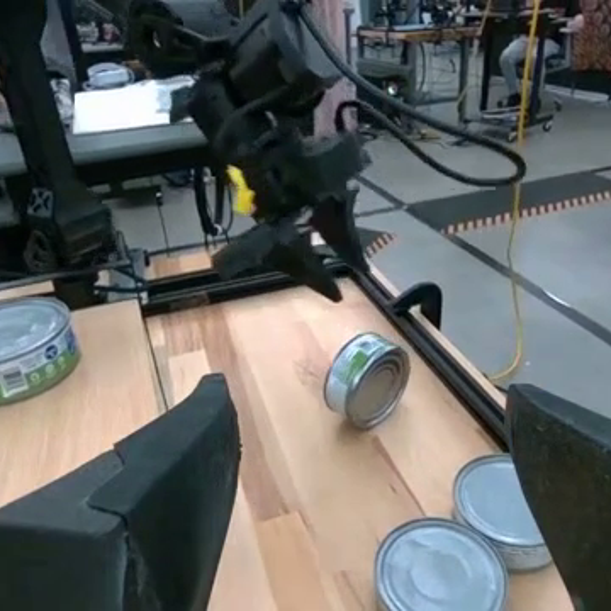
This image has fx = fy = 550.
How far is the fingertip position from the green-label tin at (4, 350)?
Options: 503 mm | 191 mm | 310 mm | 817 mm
310 mm
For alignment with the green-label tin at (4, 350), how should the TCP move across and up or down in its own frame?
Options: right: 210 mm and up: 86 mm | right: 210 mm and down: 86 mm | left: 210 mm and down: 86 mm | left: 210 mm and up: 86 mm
left: 210 mm and down: 86 mm
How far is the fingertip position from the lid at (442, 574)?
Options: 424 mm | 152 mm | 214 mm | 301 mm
301 mm
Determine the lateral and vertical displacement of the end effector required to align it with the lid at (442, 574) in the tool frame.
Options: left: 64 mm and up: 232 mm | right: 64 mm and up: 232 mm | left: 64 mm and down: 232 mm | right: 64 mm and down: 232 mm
right: 64 mm and down: 232 mm
